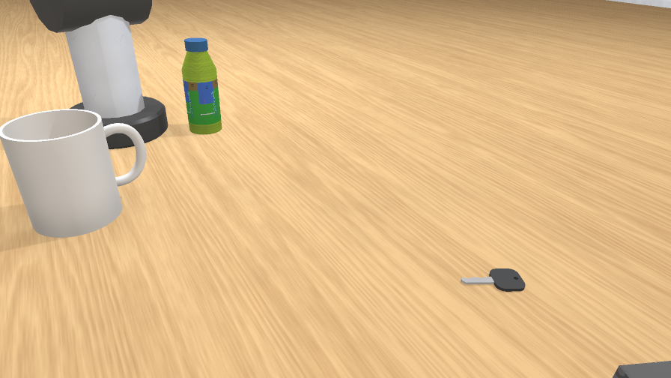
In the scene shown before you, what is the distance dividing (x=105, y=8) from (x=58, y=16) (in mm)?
51

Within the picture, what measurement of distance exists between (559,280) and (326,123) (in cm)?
41.9

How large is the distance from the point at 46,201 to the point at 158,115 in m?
0.245

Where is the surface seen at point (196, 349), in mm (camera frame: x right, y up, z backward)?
(-97, -112, -303)

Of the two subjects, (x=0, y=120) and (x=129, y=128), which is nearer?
(x=129, y=128)

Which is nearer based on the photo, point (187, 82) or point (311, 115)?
point (187, 82)

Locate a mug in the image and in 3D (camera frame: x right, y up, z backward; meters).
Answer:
[67,169], at (-0.235, 0.017, -0.380)

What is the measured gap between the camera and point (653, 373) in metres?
0.198

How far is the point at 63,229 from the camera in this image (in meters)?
0.402

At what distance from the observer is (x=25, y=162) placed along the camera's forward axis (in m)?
0.368

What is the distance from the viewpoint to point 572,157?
0.613 m

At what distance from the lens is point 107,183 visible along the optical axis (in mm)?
417

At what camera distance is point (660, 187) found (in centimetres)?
54.6

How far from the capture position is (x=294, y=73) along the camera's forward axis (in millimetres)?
940

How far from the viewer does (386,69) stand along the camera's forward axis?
3.303 ft

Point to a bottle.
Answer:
(201, 88)

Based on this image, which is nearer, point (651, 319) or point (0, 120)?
point (651, 319)

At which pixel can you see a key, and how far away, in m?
(499, 280), 0.375 m

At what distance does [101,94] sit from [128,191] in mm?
165

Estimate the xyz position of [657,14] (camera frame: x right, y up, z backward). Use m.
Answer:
(1.635, 0.885, -2.200)
